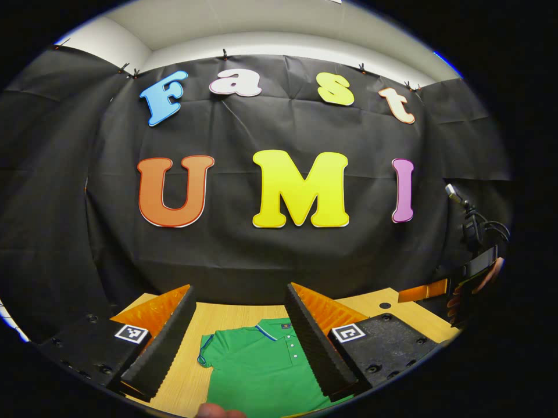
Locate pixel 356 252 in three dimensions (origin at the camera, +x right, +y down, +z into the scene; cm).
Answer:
(29.9, 18.2, 64.3)

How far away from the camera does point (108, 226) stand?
0.460m

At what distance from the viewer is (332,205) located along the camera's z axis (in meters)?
0.626

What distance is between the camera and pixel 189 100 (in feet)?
1.887

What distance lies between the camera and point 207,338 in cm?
36.0

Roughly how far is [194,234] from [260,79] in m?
0.787

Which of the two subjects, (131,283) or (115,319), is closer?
(115,319)

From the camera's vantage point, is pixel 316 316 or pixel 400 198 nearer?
pixel 316 316

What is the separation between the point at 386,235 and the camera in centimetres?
66.7

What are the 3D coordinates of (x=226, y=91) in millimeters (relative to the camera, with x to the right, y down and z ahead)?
(-188, -563, 610)

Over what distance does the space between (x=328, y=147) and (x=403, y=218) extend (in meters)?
0.449

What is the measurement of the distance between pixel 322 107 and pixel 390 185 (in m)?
0.444

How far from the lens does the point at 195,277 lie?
1.830 ft

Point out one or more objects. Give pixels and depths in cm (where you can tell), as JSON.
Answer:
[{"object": "table", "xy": [228, 320], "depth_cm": 47.1}, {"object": "cable mount", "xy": [472, 223]}, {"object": "shirt", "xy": [257, 366]}]

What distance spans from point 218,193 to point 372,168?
0.587 m

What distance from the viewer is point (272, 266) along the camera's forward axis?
59.7cm

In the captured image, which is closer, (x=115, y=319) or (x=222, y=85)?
(x=115, y=319)

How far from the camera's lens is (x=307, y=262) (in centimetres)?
61.5
